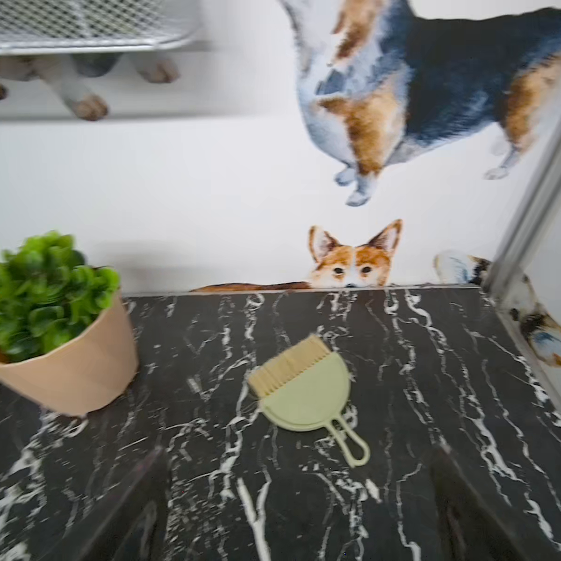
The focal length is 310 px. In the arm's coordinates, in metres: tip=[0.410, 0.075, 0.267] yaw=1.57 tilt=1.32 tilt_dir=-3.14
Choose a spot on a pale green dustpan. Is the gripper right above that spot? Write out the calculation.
Pale green dustpan: pixel (305, 383)
Spot straight below the gripper: below the picture
Error right in the picture ≈ -0.007 m
Error up in the picture ≈ 0.181 m
Picture right, in the arm's axes = (cos(yaw), sin(yaw)) = (cos(1.57), sin(1.57)) = (0.001, 1.000)
Picture up, in the arm's axes = (-sin(yaw), cos(yaw)) = (-1.000, 0.001)
Move = error right * picture right + error up * picture up = -0.007 * (0.001, 1.000) + 0.181 * (-1.000, 0.001) = (-0.181, -0.007) m
New position = tip + move = (0.410, 0.075) + (-0.181, -0.007) = (0.229, 0.068) m
Distance to move = sqrt((-0.181)^2 + (-0.007)^2) = 0.181 m
Lined up (within 0.02 m)? 0.181 >= 0.02, so no
